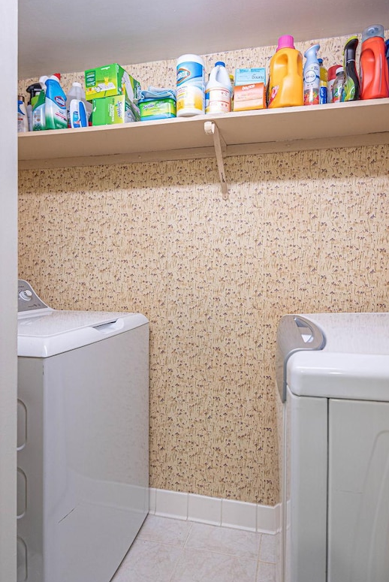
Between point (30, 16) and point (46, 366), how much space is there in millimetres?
1408

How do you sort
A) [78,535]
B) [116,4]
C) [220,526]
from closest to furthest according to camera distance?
[78,535] < [116,4] < [220,526]

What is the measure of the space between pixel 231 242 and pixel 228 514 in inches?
48.8

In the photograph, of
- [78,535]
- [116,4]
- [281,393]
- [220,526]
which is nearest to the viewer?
[281,393]

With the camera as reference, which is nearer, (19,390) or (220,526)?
(19,390)

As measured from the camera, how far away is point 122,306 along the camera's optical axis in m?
2.00

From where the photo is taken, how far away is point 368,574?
77cm

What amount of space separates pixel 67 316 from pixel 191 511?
1088 millimetres

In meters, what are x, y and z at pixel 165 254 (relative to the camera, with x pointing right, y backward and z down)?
(-0.14, -1.94, -0.17)

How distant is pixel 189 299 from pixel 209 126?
0.76m

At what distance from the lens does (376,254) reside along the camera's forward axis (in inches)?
69.0

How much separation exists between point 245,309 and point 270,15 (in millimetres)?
1193

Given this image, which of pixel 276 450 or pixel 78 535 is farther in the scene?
pixel 276 450

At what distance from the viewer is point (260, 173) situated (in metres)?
1.84

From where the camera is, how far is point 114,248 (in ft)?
6.56

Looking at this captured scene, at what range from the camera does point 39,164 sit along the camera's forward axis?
6.85 ft

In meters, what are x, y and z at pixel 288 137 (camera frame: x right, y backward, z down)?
(0.40, -1.77, -0.66)

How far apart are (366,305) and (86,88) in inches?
59.9

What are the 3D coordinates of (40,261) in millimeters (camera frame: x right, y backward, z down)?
(-800, -2094, -152)

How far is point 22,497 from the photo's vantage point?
112 cm

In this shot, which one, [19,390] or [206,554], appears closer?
[19,390]

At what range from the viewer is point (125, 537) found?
1.65 meters

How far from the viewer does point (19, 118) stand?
181 centimetres
